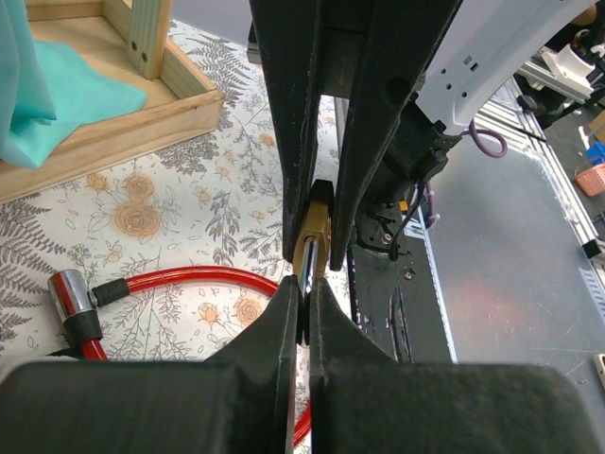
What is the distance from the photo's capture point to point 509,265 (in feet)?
2.00

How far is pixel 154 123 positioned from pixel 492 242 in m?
0.51

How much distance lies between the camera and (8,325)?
12.04 inches

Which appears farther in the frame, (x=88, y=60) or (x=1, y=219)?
(x=88, y=60)

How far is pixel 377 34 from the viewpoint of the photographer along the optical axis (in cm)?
11.3

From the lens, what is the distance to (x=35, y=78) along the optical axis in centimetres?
30.4

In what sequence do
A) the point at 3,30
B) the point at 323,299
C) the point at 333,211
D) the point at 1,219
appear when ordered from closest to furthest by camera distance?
the point at 323,299
the point at 333,211
the point at 3,30
the point at 1,219

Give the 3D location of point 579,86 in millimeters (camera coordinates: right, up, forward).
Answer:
(865, 437, 1237)

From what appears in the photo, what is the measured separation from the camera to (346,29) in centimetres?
13.5

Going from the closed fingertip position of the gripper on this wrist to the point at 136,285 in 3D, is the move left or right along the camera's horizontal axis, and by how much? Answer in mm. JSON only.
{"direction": "left", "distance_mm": 143}

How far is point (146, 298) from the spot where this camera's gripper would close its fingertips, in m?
0.26

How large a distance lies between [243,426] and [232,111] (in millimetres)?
543

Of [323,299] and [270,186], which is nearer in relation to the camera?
[323,299]

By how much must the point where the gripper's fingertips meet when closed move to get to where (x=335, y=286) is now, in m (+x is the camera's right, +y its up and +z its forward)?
(0.035, -0.046, 0.303)

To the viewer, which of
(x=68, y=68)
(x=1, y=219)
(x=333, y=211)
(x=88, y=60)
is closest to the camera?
(x=333, y=211)

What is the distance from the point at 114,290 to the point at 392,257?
1.038 feet

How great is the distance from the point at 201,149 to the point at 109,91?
0.383ft

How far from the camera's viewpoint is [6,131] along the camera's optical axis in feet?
0.81

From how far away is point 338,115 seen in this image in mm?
644

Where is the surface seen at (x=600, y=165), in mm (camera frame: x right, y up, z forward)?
(2275, 465, 3019)

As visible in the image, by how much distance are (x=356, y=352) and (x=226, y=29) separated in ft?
2.23

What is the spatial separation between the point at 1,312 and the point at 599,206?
358.9cm

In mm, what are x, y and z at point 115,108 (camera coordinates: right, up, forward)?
(-203, 129, 446)

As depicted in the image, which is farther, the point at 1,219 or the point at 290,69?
the point at 1,219

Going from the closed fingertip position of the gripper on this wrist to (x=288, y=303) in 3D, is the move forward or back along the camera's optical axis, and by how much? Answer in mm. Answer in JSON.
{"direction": "back", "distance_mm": 36}

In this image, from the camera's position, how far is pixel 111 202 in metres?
0.40

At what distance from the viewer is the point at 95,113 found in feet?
1.43
